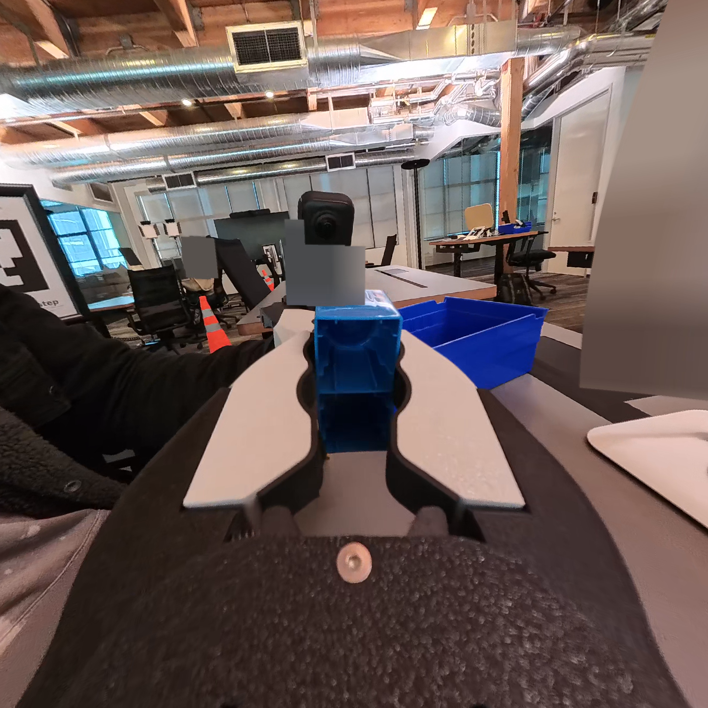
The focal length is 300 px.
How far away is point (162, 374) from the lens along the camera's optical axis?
373mm

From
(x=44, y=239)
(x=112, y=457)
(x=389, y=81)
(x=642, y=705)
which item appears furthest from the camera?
(x=389, y=81)

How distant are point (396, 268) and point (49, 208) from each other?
655.8cm

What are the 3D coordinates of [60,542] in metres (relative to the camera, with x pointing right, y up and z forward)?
(-0.275, -0.176, 0.278)

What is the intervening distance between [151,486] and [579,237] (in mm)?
6079

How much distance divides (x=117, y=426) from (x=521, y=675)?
1.491 feet

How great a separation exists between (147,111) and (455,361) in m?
5.749

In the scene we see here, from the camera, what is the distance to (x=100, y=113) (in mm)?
3686

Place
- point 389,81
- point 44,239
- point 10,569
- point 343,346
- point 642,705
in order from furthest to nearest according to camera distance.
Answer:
point 389,81 → point 44,239 → point 10,569 → point 343,346 → point 642,705

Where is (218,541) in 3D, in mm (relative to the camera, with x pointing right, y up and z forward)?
(-25, -35, 56)

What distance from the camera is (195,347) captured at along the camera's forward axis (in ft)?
11.996

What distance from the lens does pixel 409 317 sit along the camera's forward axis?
1.916 ft

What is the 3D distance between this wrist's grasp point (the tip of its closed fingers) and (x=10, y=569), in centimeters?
34.9

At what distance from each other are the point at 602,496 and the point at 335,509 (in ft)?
0.767

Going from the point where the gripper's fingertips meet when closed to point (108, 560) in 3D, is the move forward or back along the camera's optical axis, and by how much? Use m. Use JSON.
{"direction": "back", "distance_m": 0.091}

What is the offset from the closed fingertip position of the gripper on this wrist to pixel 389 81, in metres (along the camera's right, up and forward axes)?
(0.428, 3.299, 3.464)

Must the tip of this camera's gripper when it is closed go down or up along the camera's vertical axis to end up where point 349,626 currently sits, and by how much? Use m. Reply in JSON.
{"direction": "down", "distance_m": 0.048}

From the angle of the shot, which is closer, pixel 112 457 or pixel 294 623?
pixel 294 623

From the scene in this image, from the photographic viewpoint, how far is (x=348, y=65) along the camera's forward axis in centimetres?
300.7

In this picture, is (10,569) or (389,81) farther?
(389,81)

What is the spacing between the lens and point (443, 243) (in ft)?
11.908

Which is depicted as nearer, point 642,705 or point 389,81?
point 642,705

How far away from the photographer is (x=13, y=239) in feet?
2.115

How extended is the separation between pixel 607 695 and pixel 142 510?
79 millimetres

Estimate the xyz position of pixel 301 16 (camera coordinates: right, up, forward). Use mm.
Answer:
(-527, 3364, 2960)

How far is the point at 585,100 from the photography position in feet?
13.563

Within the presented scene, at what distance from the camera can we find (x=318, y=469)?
7.6cm
